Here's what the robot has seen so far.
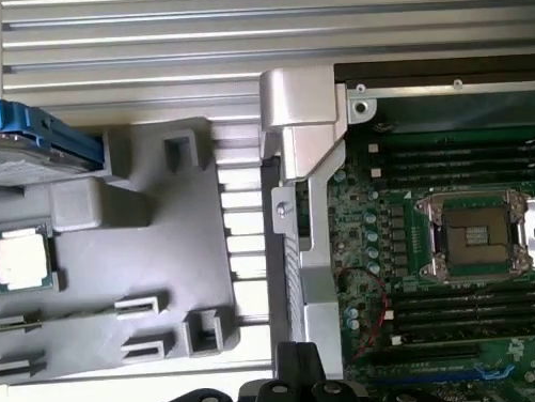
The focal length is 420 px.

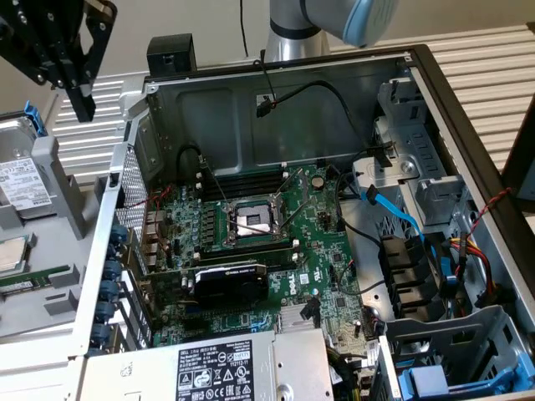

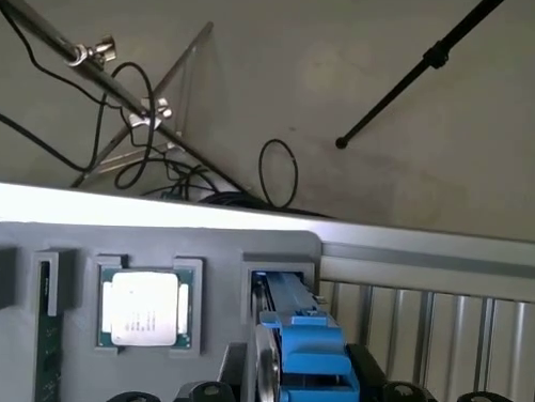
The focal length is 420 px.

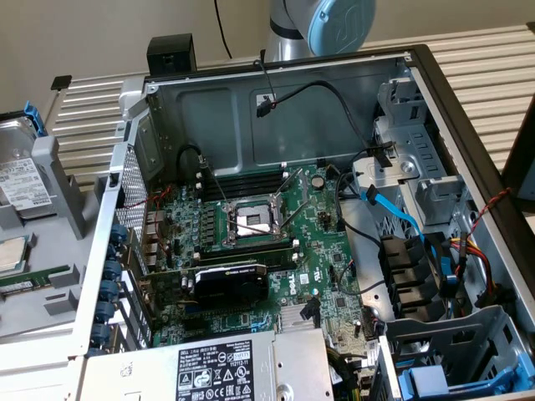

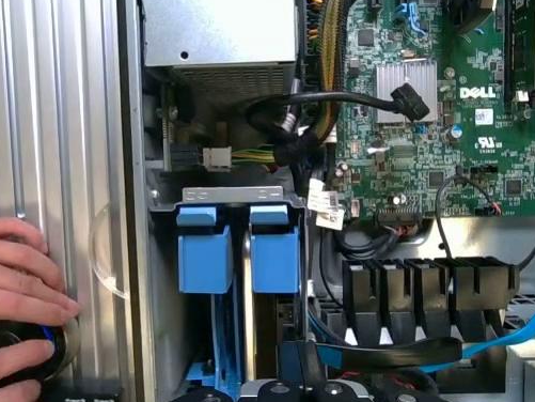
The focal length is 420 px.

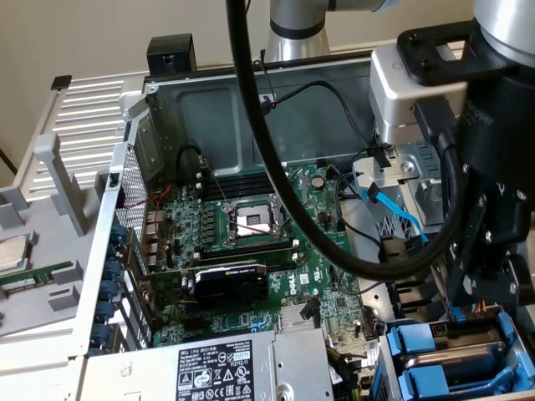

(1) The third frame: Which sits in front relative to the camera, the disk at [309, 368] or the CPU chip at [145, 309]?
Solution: The disk
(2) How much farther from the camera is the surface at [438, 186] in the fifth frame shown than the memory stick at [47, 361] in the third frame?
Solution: 86 mm
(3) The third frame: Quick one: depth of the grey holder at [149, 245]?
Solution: 253 mm
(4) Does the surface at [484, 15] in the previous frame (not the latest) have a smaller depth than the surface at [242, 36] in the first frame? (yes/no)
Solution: Yes
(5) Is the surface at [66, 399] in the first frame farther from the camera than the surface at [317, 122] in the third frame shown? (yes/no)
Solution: No
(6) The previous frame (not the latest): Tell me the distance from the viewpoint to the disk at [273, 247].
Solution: 188 mm
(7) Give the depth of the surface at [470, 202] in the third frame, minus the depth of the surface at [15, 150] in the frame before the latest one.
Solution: 771 mm
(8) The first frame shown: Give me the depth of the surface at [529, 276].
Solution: 359 mm
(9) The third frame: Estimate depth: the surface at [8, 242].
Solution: 251 mm
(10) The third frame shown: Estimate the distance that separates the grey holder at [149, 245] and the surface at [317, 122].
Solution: 914 mm
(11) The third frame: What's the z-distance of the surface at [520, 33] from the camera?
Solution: 1152 mm
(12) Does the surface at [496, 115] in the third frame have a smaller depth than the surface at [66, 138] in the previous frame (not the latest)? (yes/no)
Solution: No
